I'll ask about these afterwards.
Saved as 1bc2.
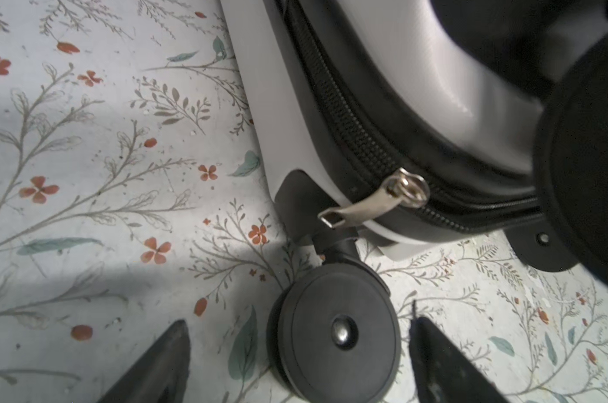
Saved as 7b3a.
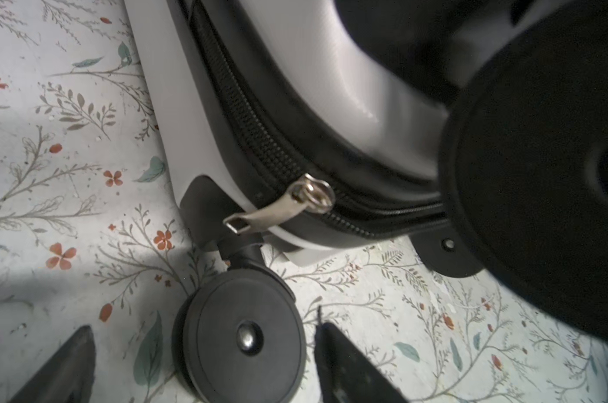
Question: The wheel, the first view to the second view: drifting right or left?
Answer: left

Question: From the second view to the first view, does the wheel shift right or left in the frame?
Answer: right

